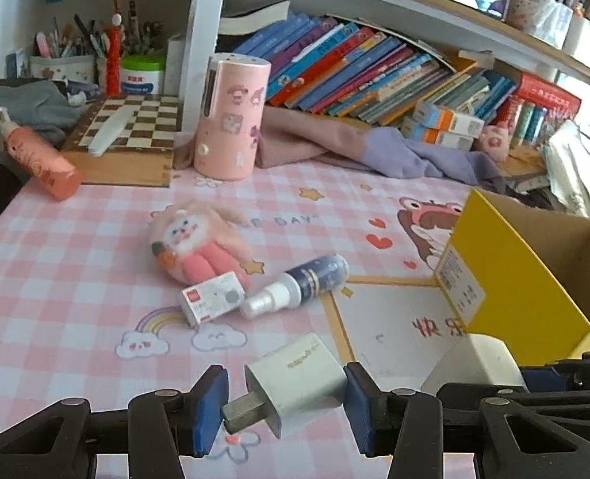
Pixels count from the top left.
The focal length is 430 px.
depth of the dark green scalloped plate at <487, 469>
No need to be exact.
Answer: The camera can't see the dark green scalloped plate from here.
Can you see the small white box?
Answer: Yes
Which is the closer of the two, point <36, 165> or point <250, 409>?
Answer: Between point <36, 165> and point <250, 409>, the one more in the foreground is point <250, 409>.
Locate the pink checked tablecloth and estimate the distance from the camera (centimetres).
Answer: <68, 287>, 34 centimetres
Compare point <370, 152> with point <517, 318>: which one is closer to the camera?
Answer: Depth-wise, of point <370, 152> and point <517, 318>, the nearer is point <517, 318>.
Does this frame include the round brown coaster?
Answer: No
